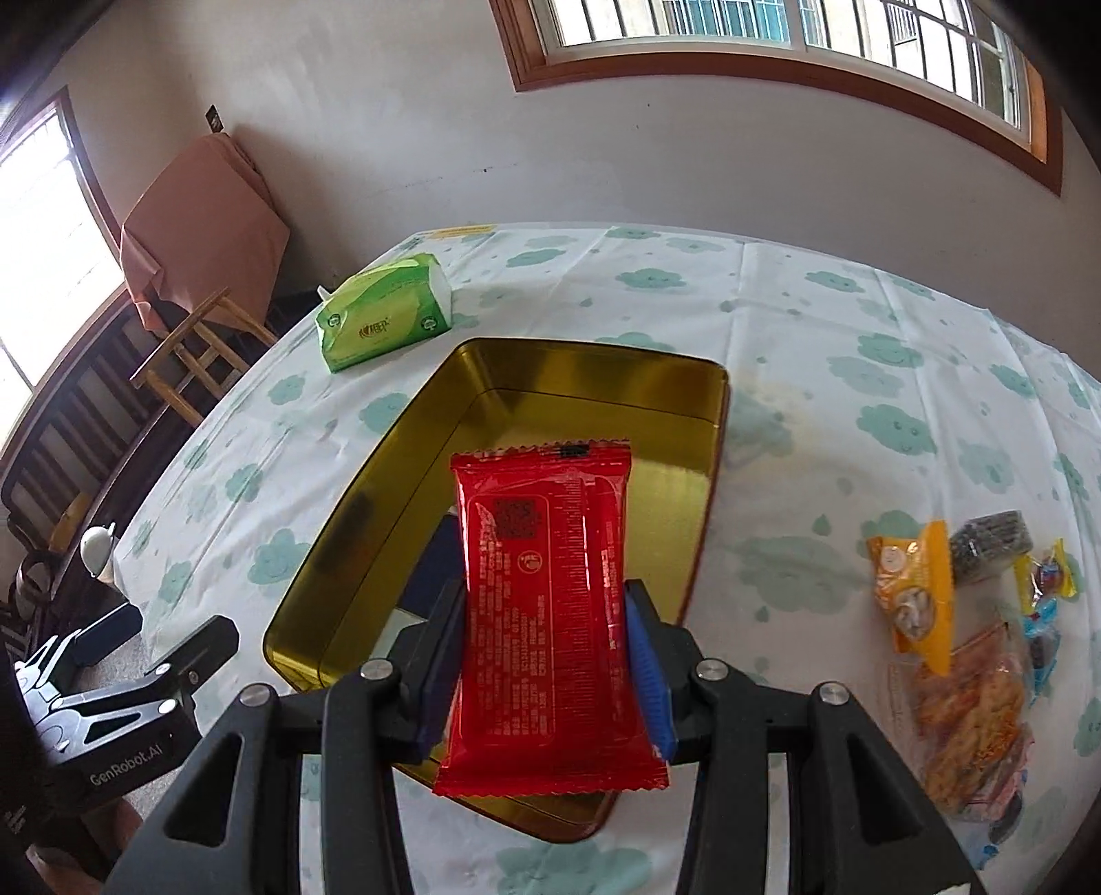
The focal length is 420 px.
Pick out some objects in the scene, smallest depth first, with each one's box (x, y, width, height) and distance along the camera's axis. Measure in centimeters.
- gold metal tray: [264, 338, 464, 504], 30.0 cm
- green tissue pack: [316, 253, 135, 119], 35.5 cm

